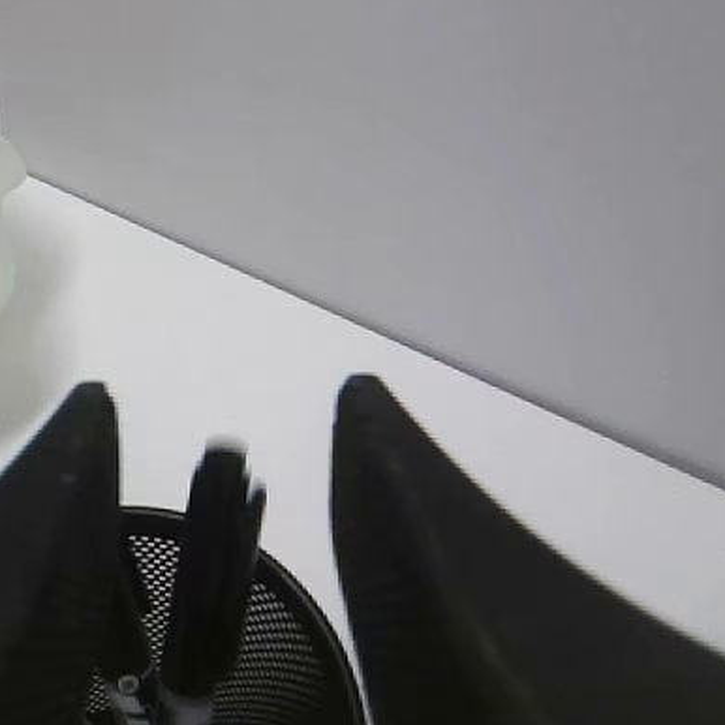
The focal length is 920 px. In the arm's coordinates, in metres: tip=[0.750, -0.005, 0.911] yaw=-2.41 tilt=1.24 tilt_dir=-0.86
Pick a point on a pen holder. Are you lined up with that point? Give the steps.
Pen holder: pixel (288, 692)
Where the gripper would land if lowered vertically: (209, 693)
Error right in the image ≈ 0.014 m
Error up in the image ≈ -0.002 m
Image right, in the arm's axes = (cos(yaw), sin(yaw)) = (cos(-2.41), sin(-2.41)) = (-0.744, -0.668)
Image up, in the arm's axes = (-sin(yaw), cos(yaw)) = (0.668, -0.744)
Move = error right × image right + error up × image up = 0.014 × (-0.744, -0.668) + (-0.002) × (0.668, -0.744) = (-0.012, -0.008) m
Goal = tip + move = (0.750, -0.005) + (-0.012, -0.008) = (0.738, -0.013) m
Distance to move = √((-0.012)² + (-0.008)²) = 0.014 m
Lined up (within 0.02 m)? 0.014 < 0.02, so yes
